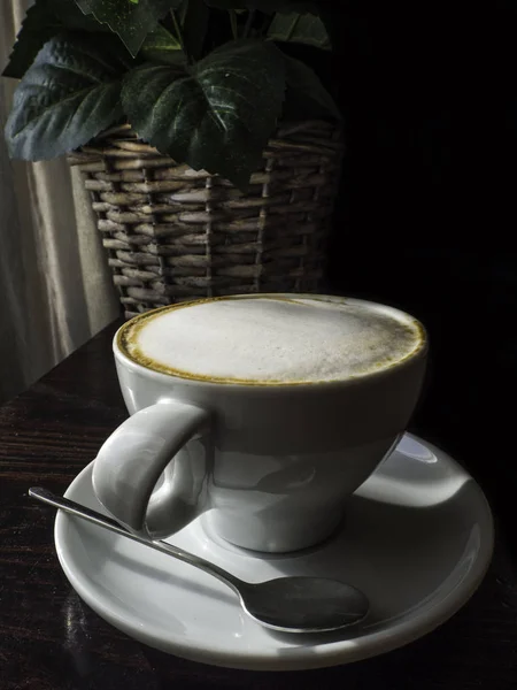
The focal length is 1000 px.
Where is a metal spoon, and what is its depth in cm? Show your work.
Position in the image: (259, 597)
Opposite edges: (29, 493), (355, 622)
Apparent size = sqrt((355 - 29)^2 + (622 - 493)^2) = 351 px
Physical size ≈ 11.2 cm
Depth = focal length * physical size / apparent size = 1000 * 11.2 / 351 = 31.9 cm
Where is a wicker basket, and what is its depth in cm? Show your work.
Position in the image: (211, 219)
Opposite edges: (99, 223), (331, 212)
Apparent size = sqrt((331 - 99)^2 + (223 - 212)^2) = 232 px
Physical size ≈ 13.5 cm
Depth = focal length * physical size / apparent size = 1000 * 13.5 / 232 = 58.2 cm
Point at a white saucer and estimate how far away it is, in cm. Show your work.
Position in the image: (372, 552)
Opposite edges: (86, 600), (490, 542)
Apparent size = sqrt((490 - 86)^2 + (600 - 542)^2) = 408 px
Physical size ≈ 13.9 cm
Depth = focal length * physical size / apparent size = 1000 * 13.9 / 408 = 34.1 cm
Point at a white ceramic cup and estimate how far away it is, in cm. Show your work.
Position in the image: (249, 450)
Opposite edges: (93, 475), (406, 424)
Apparent size = sqrt((406 - 93)^2 + (475 - 424)^2) = 317 px
Physical size ≈ 10.5 cm
Depth = focal length * physical size / apparent size = 1000 * 10.5 / 317 = 33.1 cm
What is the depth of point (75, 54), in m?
0.559
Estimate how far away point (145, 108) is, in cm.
51.2
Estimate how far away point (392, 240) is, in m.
0.696
